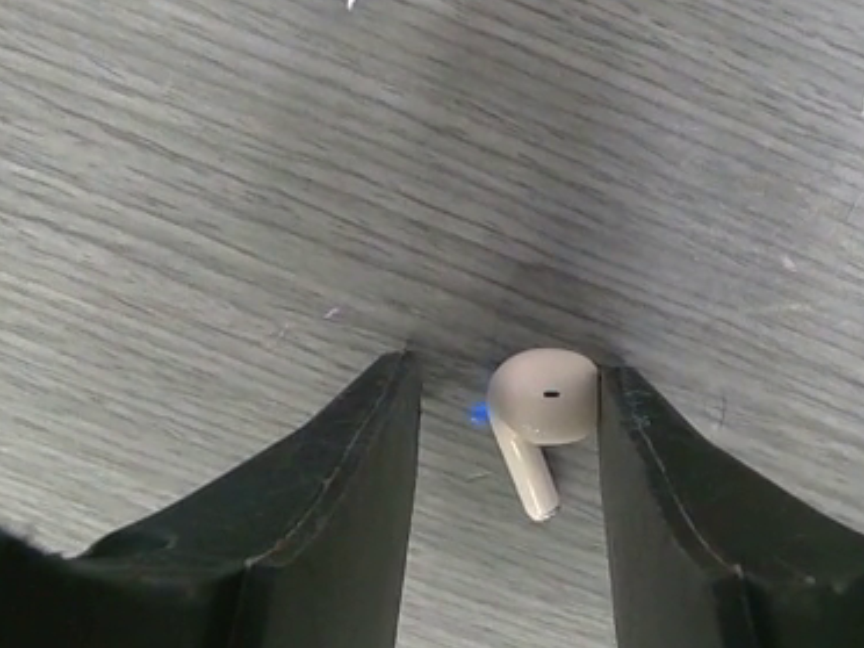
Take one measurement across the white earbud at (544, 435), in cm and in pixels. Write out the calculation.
True size ~ 1.5 cm
Endpoints: (495, 435), (588, 435)
Apparent size = 588 - 495 = 93 px
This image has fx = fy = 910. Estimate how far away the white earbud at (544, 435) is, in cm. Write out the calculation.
Depth = focal length * true size / apparent size = 910 * 1.5 / 93 = 14.7 cm
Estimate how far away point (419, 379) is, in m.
0.149
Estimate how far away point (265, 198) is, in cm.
14.3
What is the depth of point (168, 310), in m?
0.149
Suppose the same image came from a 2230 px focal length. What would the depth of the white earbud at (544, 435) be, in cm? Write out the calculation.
Depth = focal length * true size / apparent size = 2230 * 1.5 / 93 = 36.0 cm
